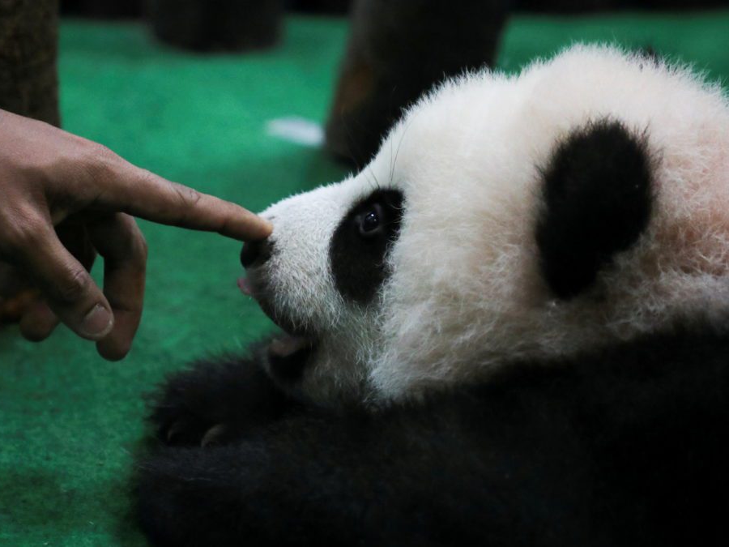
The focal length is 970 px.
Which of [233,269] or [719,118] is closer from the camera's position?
[719,118]

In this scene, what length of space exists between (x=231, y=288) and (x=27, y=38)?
0.90m

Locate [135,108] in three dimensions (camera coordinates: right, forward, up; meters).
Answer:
(-1.06, 4.47, 0.77)

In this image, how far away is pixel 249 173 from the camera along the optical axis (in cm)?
376

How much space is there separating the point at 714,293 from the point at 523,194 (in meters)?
0.31

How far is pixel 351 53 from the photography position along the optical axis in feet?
13.0

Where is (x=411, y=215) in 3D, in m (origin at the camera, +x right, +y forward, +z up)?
(0.08, 1.63, 0.10)

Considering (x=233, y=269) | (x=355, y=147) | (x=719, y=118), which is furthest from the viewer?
(x=233, y=269)

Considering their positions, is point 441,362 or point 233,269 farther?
point 233,269

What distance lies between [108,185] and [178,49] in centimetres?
423

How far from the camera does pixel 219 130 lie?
4296 mm

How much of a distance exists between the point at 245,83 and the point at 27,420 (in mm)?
3282

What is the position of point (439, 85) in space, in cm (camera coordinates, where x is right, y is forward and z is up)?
(15, 187, 36)

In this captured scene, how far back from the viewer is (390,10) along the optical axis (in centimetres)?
371

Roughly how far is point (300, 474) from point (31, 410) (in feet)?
3.11

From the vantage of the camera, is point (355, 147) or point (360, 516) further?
point (355, 147)

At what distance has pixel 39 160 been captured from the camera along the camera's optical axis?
1.53 m

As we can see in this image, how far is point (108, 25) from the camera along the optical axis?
627 cm

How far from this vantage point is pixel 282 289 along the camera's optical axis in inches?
68.2

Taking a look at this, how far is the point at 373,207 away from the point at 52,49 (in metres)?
1.21

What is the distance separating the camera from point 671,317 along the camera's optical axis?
1386 mm

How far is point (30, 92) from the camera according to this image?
95.2 inches

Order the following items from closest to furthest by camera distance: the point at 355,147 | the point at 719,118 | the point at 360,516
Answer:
the point at 360,516
the point at 719,118
the point at 355,147
